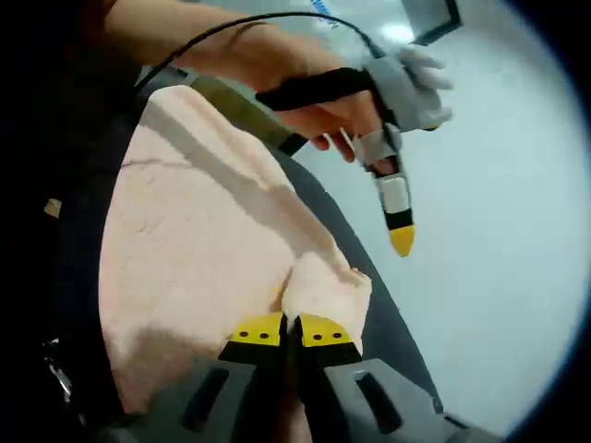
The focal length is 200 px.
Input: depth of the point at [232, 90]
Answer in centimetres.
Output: Approximately 61.4 centimetres.
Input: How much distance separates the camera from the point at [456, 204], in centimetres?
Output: Approximately 47.4 centimetres.
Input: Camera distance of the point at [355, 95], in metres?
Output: Approximately 0.117 metres.
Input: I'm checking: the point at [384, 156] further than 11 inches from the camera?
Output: No.
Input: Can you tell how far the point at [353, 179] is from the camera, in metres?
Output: Approximately 0.715 metres.
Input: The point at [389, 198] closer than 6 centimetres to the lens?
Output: No.
